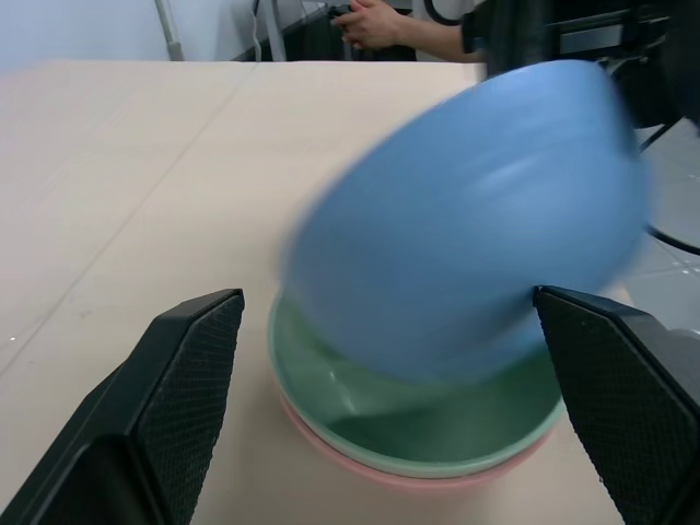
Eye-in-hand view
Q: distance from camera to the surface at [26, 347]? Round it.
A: 11 in
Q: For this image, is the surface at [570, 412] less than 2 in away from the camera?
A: no
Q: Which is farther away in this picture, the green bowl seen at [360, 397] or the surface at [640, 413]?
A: the green bowl seen at [360, 397]
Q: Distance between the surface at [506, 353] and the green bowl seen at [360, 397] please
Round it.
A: 5 in
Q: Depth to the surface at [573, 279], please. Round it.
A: 4 in
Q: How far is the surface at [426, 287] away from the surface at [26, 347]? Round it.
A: 12 in
